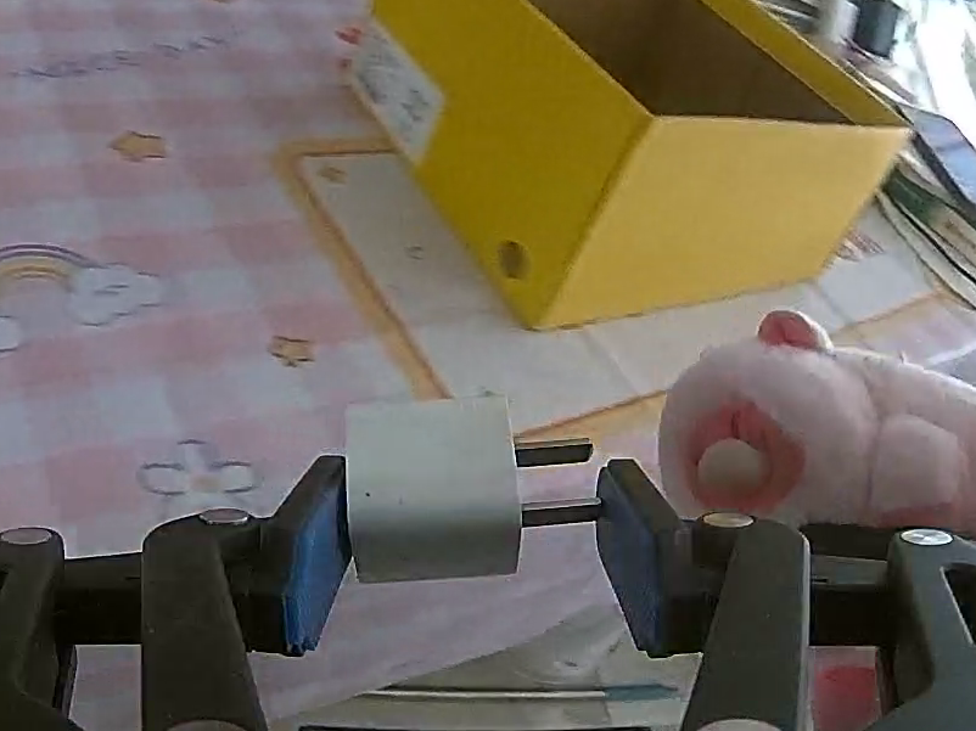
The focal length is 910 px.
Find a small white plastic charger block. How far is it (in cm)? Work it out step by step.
Position in the image: (433, 467)
Edges: (427, 402), (437, 578)
Size in pixels = √((437 − 427)² + (578 − 402)²) = 176 px
Real size ≈ 2.7 cm
Depth = focal length × real size ÷ size in pixels = 910 × 2.7 ÷ 176 = 14.0 cm
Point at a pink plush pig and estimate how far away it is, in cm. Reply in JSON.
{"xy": [792, 429], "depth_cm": 18.6}
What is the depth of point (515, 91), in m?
0.407
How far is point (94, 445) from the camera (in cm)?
28.3
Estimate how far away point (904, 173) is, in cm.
66.7
